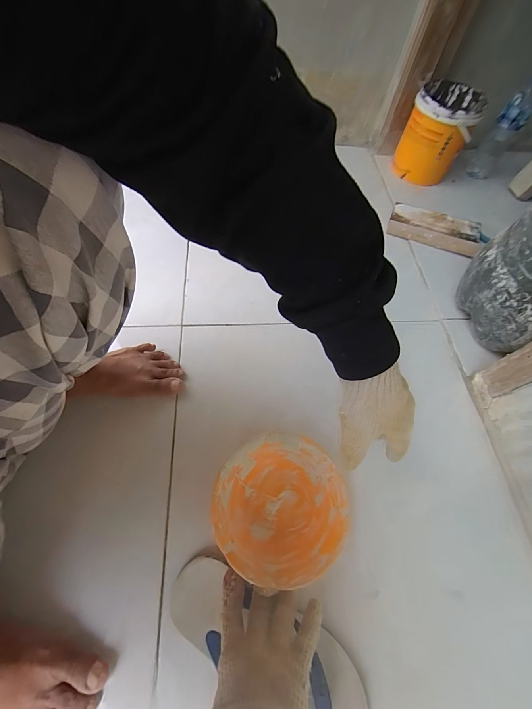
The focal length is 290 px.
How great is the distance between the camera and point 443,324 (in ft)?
1.843

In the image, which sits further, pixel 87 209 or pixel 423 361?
pixel 423 361

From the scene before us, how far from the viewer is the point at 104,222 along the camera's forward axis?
0.581 feet

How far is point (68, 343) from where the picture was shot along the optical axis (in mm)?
190

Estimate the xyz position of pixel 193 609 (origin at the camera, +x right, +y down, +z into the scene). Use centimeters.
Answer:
(-8.5, 29.8, 34.0)

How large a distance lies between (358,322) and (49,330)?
8.01 inches

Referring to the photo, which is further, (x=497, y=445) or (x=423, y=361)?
(x=423, y=361)

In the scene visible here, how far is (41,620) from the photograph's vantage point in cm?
33.1

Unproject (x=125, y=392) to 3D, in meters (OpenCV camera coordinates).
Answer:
(-0.213, 0.058, 0.443)

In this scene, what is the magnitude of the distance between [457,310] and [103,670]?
0.731 m

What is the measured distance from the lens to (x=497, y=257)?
459 mm

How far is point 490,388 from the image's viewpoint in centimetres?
46.4

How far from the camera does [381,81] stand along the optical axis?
2.299 feet

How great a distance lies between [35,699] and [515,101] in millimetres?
1202

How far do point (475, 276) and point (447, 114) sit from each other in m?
0.387

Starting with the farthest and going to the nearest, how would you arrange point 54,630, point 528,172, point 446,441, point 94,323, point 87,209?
point 528,172 > point 446,441 > point 54,630 > point 94,323 > point 87,209

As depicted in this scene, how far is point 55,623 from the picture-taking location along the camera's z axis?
0.333 metres

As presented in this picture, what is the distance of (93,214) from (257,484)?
368 mm

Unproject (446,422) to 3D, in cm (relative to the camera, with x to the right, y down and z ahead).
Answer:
(33.2, 12.5, 53.6)

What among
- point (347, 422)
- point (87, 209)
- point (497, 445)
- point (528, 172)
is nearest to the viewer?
point (87, 209)

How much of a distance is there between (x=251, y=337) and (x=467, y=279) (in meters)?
0.399

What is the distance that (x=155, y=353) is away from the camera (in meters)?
0.491

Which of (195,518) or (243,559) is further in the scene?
(195,518)
